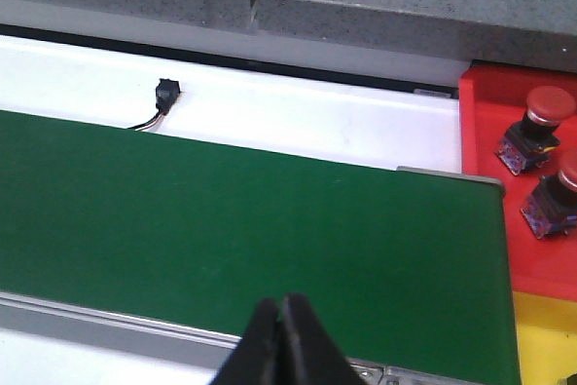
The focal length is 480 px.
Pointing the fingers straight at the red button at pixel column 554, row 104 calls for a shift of 9 in to the right and 0 in up.
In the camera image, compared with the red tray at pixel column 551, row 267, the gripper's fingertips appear lower.
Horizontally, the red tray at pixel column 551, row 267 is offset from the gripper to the right.
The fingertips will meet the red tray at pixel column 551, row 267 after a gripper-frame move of 9 in to the right, 4 in down and 10 in forward.
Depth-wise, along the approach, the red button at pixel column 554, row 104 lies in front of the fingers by 12 in.
